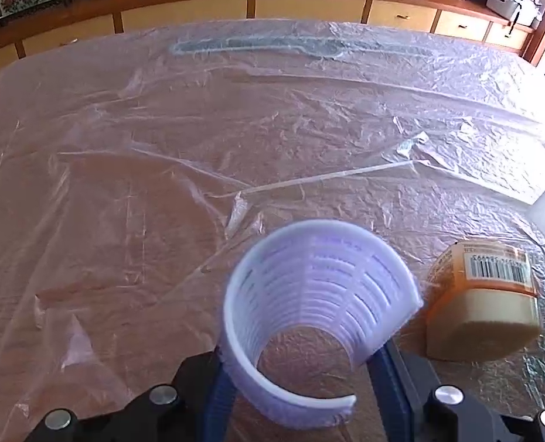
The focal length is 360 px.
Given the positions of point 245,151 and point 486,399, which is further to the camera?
point 245,151

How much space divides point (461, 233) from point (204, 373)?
15.8 centimetres

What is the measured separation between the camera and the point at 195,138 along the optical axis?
0.686 ft

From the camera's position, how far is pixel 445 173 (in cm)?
20.8

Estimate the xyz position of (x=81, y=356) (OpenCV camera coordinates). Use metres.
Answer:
(-0.080, 0.054, 0.126)

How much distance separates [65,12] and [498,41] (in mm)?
2439

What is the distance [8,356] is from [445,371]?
193 millimetres

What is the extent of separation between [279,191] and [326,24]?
0.845 ft

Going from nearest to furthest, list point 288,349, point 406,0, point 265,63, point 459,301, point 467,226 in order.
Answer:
point 459,301, point 288,349, point 467,226, point 265,63, point 406,0

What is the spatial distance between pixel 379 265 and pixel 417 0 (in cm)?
196.8

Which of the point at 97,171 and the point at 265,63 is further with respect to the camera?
the point at 265,63

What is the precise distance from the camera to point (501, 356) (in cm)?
12.2

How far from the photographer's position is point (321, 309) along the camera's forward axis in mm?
104

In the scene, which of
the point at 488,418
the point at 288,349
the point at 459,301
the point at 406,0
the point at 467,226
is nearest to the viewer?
the point at 488,418

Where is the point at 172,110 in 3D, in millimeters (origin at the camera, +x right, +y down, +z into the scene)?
(-67, -73, 226)

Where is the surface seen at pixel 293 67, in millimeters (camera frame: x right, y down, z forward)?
(15, -124, 272)

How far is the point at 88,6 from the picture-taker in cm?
119.1

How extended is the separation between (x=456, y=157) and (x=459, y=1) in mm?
2204

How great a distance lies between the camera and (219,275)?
0.154 m

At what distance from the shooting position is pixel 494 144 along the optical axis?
0.239 m

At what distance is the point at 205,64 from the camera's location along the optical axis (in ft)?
0.880

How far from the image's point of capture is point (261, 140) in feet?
0.694

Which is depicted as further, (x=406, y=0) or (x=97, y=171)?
(x=406, y=0)
